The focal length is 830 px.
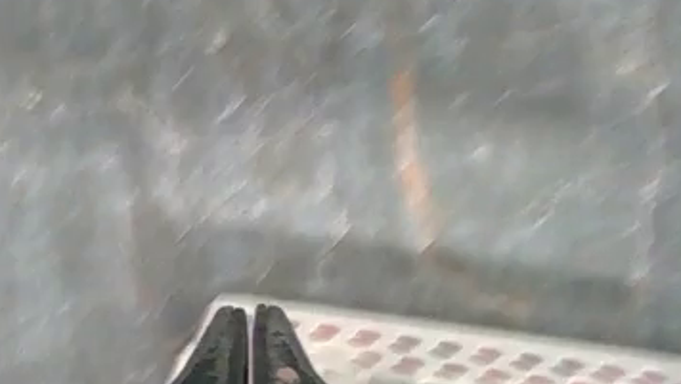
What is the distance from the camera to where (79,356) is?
0.33 m

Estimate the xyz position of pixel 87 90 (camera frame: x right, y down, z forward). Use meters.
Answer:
(-0.092, -0.037, 0.292)

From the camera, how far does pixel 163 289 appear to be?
322mm

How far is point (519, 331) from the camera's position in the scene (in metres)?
0.33

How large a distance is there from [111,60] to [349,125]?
0.09 meters

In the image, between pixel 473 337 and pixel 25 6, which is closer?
pixel 25 6

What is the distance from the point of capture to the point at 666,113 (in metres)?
0.29

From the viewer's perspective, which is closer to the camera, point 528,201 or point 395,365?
point 395,365

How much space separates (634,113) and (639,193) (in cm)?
3.0

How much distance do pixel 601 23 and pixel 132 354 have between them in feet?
0.71

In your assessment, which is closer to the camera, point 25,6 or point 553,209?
point 25,6

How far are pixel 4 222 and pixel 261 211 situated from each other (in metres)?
0.10

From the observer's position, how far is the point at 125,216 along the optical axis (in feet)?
1.02

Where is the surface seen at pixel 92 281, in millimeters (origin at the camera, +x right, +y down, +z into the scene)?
(-99, 36, 321)

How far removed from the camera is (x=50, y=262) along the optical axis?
318mm

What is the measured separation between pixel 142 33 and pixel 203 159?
0.05m

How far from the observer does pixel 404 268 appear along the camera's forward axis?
31.7cm

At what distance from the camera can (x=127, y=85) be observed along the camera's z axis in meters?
0.29

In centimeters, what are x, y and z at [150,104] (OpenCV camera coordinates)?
(-6.9, -3.2, 29.4)

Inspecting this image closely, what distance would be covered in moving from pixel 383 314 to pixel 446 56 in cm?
10.1

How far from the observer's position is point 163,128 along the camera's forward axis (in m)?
0.30
